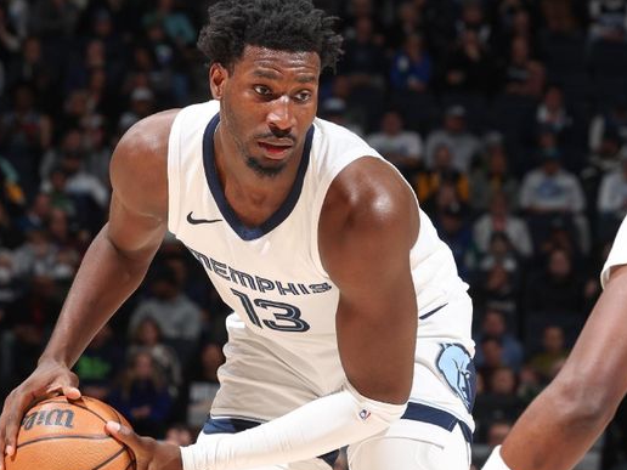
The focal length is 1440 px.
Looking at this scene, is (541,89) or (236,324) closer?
(236,324)

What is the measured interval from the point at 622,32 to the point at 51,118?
18.2ft

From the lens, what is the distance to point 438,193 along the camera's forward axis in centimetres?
1194

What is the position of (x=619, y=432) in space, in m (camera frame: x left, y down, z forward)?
(-2.30, 1.49, 10.75)

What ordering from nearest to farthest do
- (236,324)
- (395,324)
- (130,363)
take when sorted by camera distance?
(395,324) < (236,324) < (130,363)

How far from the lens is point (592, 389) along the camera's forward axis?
2.45m

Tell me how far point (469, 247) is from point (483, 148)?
4.15ft

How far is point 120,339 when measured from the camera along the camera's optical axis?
1117cm

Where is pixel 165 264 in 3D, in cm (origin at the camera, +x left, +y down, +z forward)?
(116, 23, 1129)

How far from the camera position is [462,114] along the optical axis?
12573 millimetres

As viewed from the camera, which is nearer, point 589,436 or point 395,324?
point 589,436

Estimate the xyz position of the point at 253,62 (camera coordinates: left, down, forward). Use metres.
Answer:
(0.16, -0.46, 3.80)

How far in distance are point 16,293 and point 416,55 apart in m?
4.42

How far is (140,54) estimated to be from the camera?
12.8 m

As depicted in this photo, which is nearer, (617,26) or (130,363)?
(130,363)

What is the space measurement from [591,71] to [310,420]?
10.6 metres

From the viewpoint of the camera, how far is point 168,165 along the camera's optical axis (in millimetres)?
4066

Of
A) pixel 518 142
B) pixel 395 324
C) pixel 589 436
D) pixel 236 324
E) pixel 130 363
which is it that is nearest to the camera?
pixel 589 436

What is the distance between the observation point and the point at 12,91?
12.8m

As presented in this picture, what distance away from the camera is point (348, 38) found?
13539 mm

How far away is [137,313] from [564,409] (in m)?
8.89

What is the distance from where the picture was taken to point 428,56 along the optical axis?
13513 millimetres

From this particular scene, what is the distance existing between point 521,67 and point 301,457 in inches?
396
